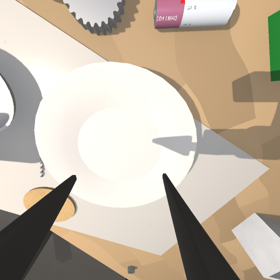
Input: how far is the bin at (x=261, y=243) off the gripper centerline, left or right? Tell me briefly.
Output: About 0.253 m right.
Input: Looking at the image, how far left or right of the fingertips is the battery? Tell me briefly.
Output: Best guess: 0.065 m right.
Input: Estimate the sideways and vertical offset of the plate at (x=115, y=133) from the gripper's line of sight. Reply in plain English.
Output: Needs 0.017 m left and 0.007 m up to point at the plate at (x=115, y=133).
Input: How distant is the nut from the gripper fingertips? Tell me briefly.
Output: Something like 0.414 m.
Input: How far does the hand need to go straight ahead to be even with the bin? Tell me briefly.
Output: Still 0.043 m.
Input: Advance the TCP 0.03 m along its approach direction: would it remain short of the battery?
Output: Yes
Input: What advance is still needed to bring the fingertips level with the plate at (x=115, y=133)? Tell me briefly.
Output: 0.080 m more.
